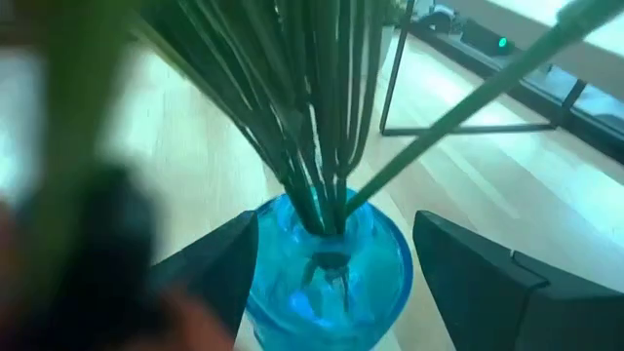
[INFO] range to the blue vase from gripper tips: 0.02 m
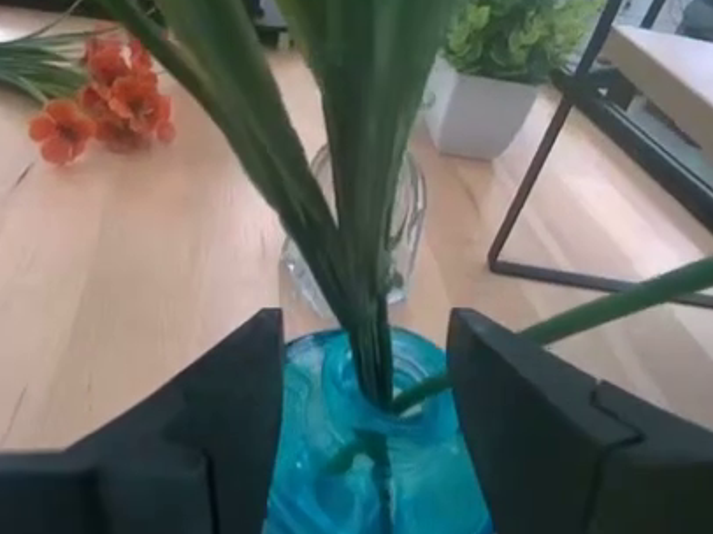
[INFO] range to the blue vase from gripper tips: 0.05 m
